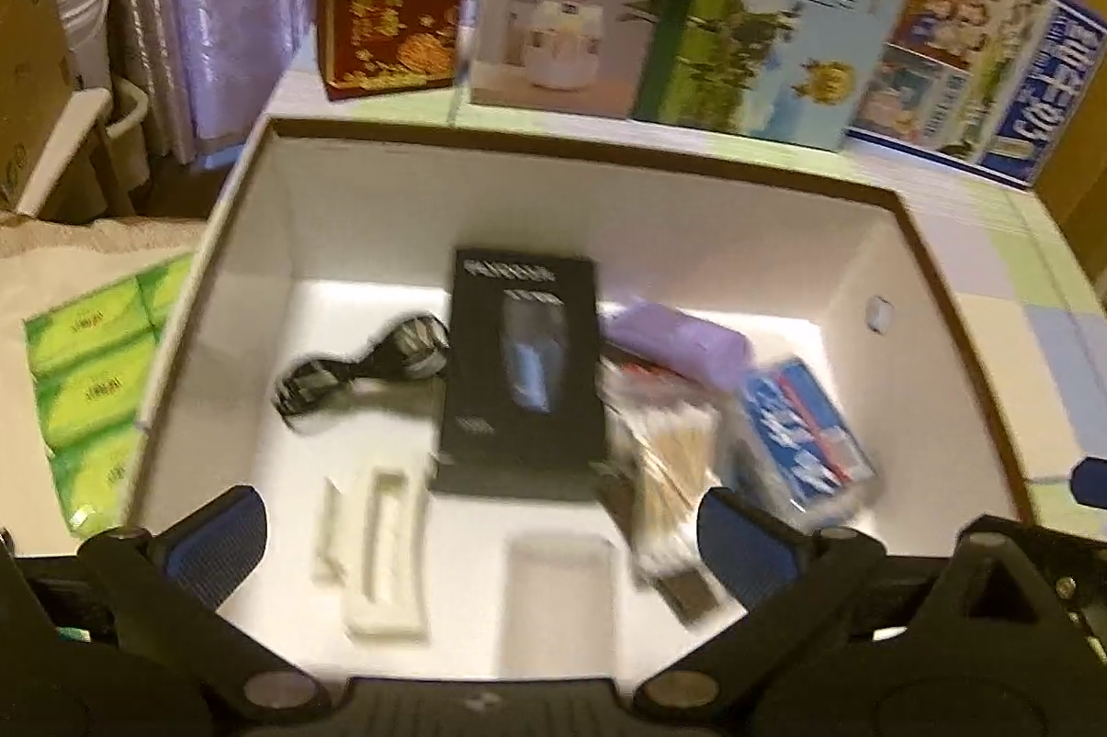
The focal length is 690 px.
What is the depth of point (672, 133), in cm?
53.2
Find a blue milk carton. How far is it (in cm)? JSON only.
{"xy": [988, 58], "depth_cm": 47.5}
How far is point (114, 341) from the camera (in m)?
0.559
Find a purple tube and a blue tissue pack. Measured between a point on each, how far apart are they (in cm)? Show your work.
Purple tube: pixel (675, 338), depth ≈ 31.5 cm
Blue tissue pack: pixel (804, 434), depth ≈ 30.0 cm
Difference across the image ≈ 7.8 cm
Depth difference = 31.5 - 30.0 = 1.5 cm
Straight-line distance = √(difference across the image² + depth difference²) = √(7.8² + 1.5²) = 7.9 cm
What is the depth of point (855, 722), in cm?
4.9
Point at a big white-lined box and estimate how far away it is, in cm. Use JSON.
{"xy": [914, 260], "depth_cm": 30.8}
